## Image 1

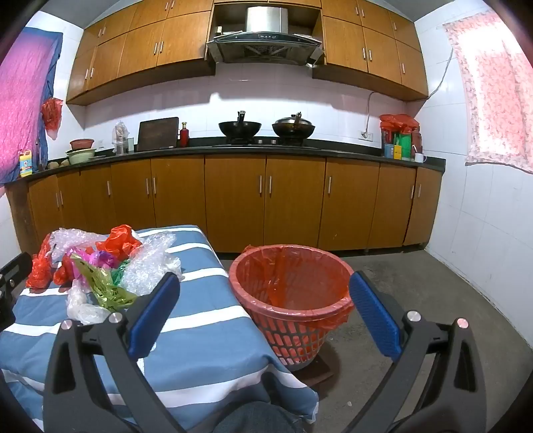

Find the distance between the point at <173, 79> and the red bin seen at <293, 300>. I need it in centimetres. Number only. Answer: 201
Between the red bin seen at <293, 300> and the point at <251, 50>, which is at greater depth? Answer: point at <251, 50>
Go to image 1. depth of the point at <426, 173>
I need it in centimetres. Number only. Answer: 124
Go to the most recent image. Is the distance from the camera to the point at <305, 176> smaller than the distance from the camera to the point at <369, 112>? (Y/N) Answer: Y
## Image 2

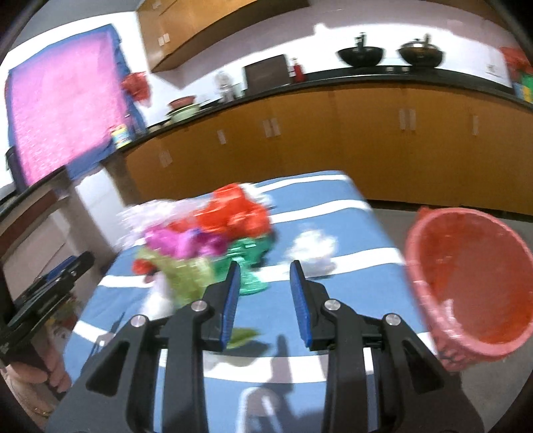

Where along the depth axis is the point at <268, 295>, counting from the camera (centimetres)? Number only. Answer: 24
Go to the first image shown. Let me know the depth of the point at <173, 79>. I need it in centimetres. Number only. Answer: 146
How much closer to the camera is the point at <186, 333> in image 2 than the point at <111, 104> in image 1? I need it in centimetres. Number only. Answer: 141
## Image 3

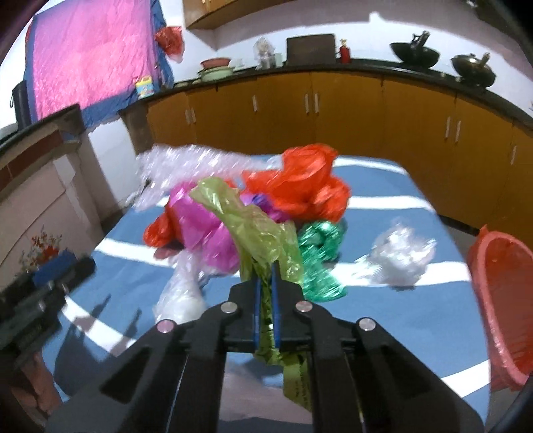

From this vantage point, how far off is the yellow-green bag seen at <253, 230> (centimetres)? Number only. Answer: 11
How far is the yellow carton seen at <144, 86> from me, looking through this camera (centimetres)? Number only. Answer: 122
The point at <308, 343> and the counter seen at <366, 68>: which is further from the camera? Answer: counter seen at <366, 68>
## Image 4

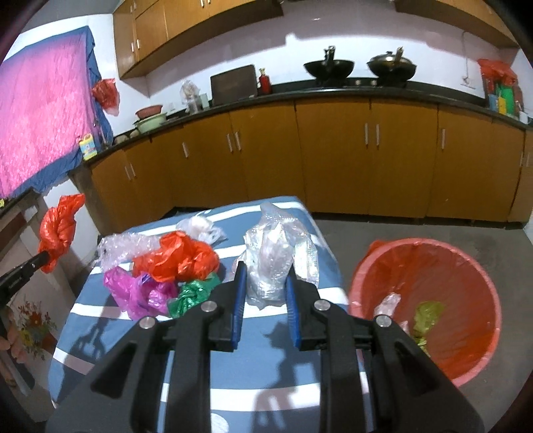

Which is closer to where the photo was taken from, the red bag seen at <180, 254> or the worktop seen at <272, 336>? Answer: worktop
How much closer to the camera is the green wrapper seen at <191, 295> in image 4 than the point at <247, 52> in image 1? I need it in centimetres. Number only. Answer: 99
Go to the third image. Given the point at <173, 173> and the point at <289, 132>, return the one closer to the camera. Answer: point at <173, 173>
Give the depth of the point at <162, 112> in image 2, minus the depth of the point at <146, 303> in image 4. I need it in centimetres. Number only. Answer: 152
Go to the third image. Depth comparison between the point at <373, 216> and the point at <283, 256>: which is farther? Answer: point at <373, 216>
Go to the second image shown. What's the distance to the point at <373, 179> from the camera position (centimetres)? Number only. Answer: 102
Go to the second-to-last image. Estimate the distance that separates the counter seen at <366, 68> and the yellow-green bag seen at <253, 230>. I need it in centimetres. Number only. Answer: 104
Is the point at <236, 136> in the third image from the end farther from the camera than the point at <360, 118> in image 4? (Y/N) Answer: Y
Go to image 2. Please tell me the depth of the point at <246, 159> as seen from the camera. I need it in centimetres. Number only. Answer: 137
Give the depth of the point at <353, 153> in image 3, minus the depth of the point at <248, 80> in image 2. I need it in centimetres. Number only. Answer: -47
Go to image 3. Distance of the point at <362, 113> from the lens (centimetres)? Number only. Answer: 85
